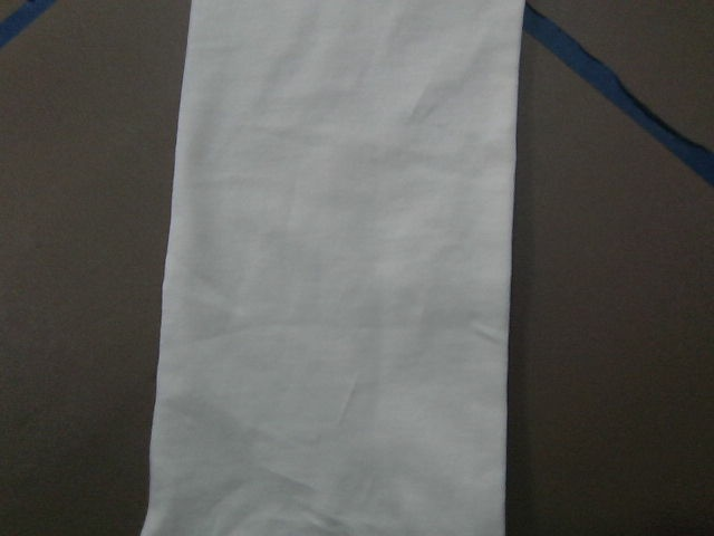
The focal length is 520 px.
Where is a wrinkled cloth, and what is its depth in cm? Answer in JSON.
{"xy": [330, 391], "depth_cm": 17.5}
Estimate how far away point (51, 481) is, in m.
0.18
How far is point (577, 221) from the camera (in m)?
0.18
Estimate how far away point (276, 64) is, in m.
0.20
